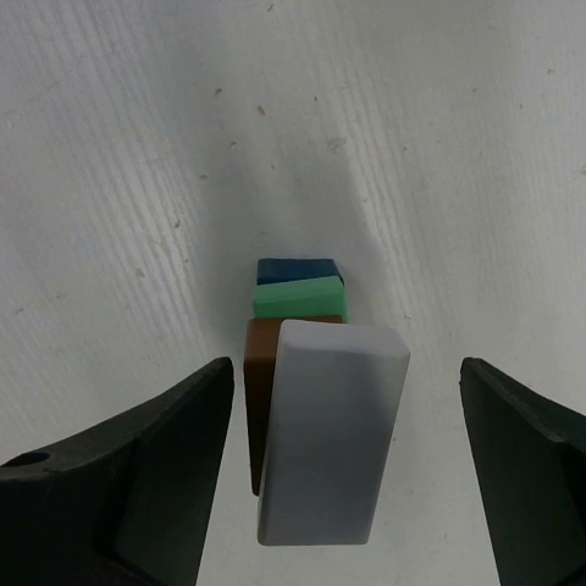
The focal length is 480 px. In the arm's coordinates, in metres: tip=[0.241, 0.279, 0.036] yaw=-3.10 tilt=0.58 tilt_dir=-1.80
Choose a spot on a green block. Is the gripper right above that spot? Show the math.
Green block: at (310, 298)
Spot straight below the gripper: (349, 358)
Error right in the image ≈ -0.010 m
Error up in the image ≈ 0.016 m
Image right, in the arm's axes = (cos(yaw), sin(yaw)) = (cos(-3.10), sin(-3.10)) = (-0.999, -0.042)
Image up, in the arm's axes = (-sin(yaw), cos(yaw)) = (0.042, -0.999)
Move = error right × image right + error up × image up = -0.010 × (-0.999, -0.042) + 0.016 × (0.042, -0.999) = (0.011, -0.016) m
Goal = tip + move = (0.241, 0.279) + (0.011, -0.016) = (0.252, 0.263) m
Length of the move = √(0.011² + (-0.016)²) = 0.019 m
Lined up (within 0.02 m)? 0.019 < 0.02, so yes
